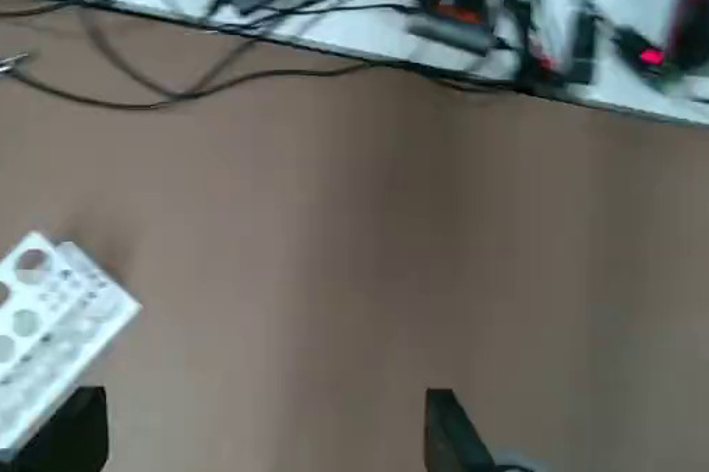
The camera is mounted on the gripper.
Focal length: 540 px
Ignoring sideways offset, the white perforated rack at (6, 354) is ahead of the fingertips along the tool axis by 26.9 centimeters.
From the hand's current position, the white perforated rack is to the left.
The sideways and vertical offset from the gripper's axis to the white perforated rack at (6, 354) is 23.5 centimeters to the left and 9.3 centimeters down.
